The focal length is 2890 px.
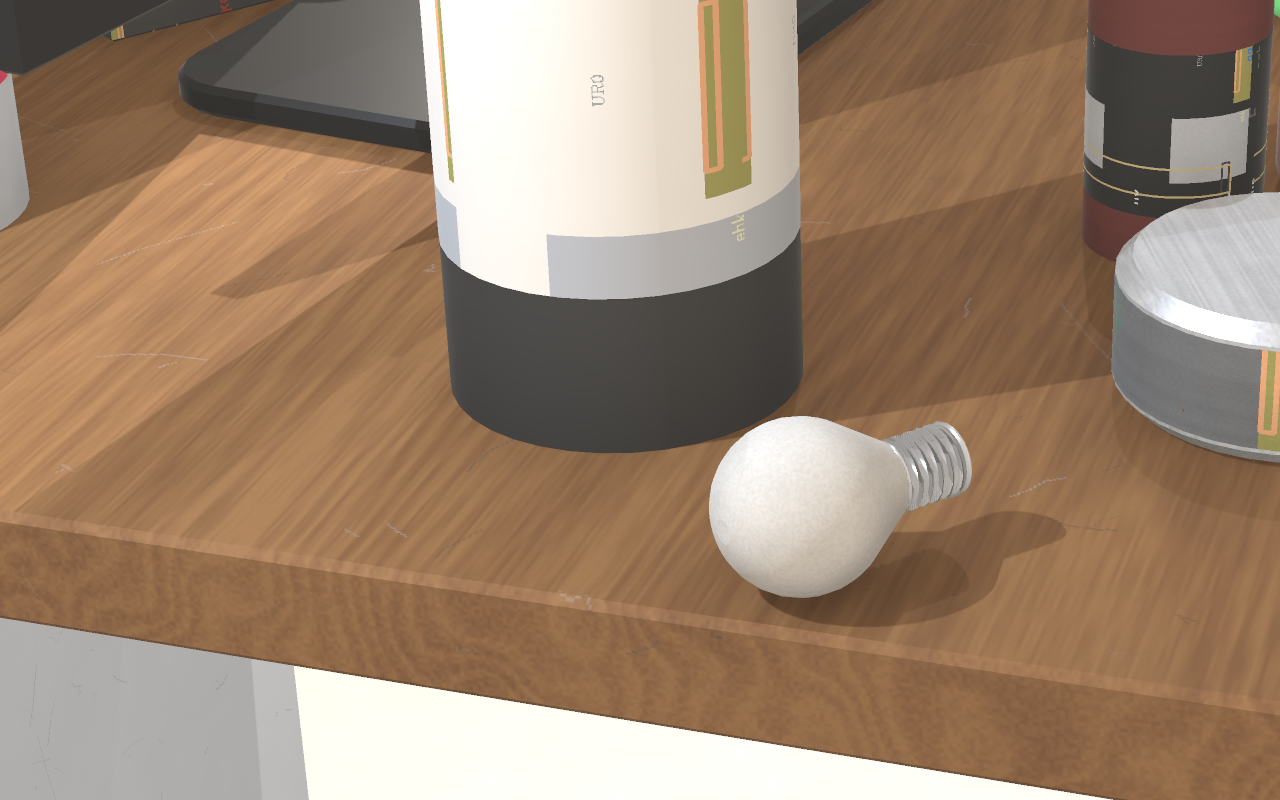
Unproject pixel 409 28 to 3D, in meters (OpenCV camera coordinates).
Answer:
(-0.074, -0.119, 0.927)

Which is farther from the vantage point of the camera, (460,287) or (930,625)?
(460,287)

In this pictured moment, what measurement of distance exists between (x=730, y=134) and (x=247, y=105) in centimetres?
26.7

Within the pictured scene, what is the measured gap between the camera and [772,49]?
2.160 feet

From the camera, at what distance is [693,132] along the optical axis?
650 mm

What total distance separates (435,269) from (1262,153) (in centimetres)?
22.2

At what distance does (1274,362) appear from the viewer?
0.649m

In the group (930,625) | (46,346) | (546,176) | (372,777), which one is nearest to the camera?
(930,625)

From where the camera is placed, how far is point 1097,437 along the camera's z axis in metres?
0.679

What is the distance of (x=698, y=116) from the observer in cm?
64.9

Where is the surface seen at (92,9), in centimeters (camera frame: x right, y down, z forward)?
(-13.8, -9.8, 72.9)

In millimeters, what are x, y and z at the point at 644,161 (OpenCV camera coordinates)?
(1, -54, 649)

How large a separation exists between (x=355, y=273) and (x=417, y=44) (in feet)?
0.502

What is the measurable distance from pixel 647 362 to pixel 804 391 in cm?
5.2

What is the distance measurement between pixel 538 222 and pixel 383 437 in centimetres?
7.2

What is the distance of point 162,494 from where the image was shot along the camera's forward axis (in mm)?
673

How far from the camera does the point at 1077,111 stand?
2.837 ft

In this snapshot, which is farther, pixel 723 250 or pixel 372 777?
pixel 372 777

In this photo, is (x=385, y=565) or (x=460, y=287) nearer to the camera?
(x=385, y=565)

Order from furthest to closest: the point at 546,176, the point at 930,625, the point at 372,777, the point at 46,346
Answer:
the point at 372,777
the point at 46,346
the point at 546,176
the point at 930,625

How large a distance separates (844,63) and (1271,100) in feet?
0.437

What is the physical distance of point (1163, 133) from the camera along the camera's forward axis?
2.439 ft

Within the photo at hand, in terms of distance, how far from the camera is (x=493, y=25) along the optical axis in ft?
2.107
